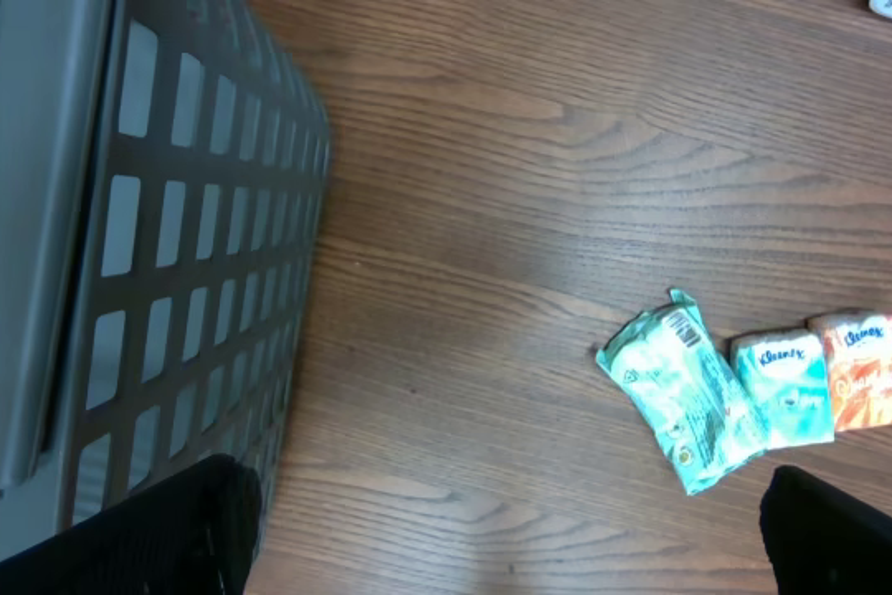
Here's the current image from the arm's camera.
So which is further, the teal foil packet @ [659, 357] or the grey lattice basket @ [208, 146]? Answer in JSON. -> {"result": "teal foil packet"}
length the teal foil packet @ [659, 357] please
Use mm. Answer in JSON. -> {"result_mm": 117}
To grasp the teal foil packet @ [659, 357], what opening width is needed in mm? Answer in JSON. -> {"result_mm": 66}
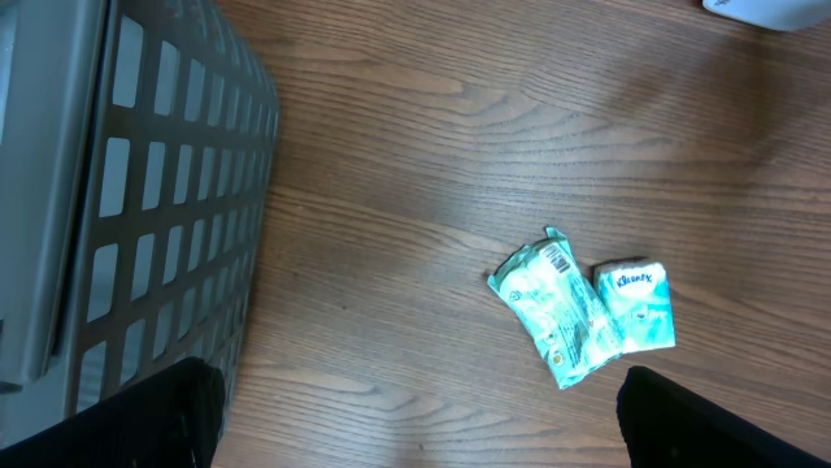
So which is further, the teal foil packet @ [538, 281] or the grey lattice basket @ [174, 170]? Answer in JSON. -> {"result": "teal foil packet"}
